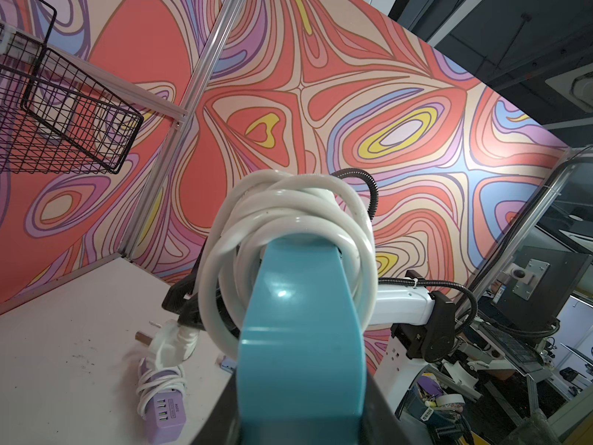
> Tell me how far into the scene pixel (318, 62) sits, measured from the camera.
Depth: 68.9 centimeters.
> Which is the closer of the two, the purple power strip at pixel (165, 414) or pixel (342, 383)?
Pixel (342, 383) is the nearer one.
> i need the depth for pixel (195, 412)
Somewhere near 6.4 centimeters.
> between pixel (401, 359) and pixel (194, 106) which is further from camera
Pixel (194, 106) sits farther back.
